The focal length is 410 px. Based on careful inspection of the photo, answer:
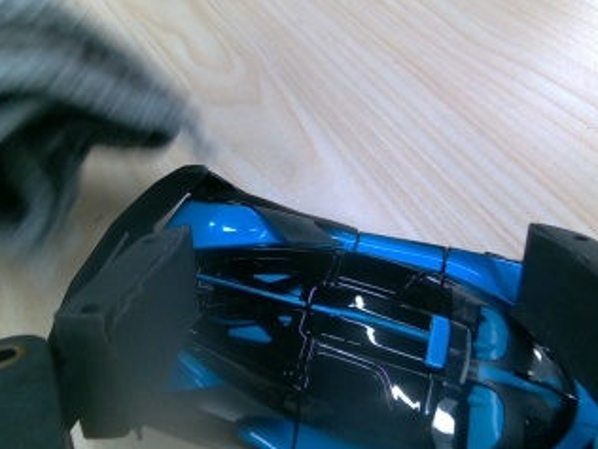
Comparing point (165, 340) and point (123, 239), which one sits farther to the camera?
point (123, 239)

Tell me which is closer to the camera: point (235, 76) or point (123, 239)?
point (123, 239)

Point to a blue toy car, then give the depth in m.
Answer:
(347, 330), 0.091 m

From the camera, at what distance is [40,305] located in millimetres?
144

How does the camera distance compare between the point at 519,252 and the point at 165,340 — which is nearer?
the point at 165,340

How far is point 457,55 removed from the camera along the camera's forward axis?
0.192 metres

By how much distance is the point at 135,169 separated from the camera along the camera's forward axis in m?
0.176

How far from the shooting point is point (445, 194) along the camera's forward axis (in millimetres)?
149

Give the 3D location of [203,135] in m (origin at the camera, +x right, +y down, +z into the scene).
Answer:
(-0.041, -0.039, 0.183)

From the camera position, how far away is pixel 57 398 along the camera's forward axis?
0.051 m

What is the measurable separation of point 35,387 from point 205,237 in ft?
0.219

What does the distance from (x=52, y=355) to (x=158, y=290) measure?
1.8 cm

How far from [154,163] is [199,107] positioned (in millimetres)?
37

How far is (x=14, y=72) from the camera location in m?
0.100

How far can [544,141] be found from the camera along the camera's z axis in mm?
157

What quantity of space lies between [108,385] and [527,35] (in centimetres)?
22.6

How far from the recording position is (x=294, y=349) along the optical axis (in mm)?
92

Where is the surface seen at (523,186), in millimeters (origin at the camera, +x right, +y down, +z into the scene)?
(83, -14, 147)
